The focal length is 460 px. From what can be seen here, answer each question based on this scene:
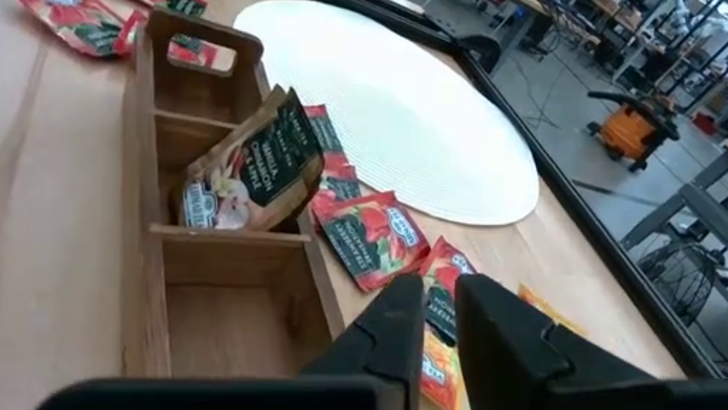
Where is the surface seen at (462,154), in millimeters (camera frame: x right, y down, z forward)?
(105, -53, 478)

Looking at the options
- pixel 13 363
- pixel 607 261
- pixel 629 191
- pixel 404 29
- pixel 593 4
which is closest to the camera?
pixel 13 363

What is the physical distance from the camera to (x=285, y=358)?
221 mm

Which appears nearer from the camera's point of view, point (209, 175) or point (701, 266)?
point (209, 175)

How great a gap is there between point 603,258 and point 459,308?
1.436 ft

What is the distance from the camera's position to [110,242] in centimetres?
22.7

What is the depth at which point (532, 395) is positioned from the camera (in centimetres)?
6.0

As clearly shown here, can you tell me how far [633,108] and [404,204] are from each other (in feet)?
13.10

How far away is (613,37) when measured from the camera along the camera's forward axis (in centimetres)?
445.2

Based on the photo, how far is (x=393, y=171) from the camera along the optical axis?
392 mm

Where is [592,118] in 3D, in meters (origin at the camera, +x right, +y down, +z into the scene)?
(2.135, -0.804, 4.133)

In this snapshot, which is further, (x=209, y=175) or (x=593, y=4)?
(x=593, y=4)

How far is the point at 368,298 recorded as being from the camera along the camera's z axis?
0.28 meters

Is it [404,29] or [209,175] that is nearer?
[209,175]

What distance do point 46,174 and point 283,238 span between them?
127 mm

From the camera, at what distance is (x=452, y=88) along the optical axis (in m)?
0.60

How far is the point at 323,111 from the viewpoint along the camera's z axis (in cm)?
38.8

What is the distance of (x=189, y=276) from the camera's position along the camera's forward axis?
21.3 centimetres

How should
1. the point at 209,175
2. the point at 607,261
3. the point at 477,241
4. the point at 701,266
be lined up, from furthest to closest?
the point at 701,266, the point at 607,261, the point at 477,241, the point at 209,175

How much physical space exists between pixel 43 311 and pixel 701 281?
2.27 meters

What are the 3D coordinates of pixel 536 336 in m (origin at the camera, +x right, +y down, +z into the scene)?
(0.026, 0.020, 0.068)

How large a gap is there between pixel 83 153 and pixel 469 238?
275 mm

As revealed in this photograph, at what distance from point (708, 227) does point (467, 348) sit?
2757 millimetres
